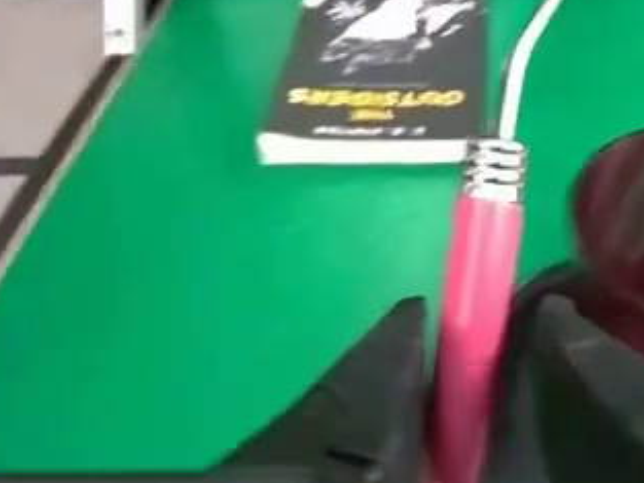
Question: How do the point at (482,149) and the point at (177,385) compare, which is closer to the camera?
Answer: the point at (482,149)

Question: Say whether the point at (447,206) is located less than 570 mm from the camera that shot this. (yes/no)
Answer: yes

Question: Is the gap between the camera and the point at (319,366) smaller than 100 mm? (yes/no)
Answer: no

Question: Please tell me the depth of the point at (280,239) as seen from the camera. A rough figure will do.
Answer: approx. 404 mm

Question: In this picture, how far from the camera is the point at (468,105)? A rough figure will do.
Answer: approx. 429 mm

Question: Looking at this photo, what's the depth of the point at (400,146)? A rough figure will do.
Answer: approx. 420 mm

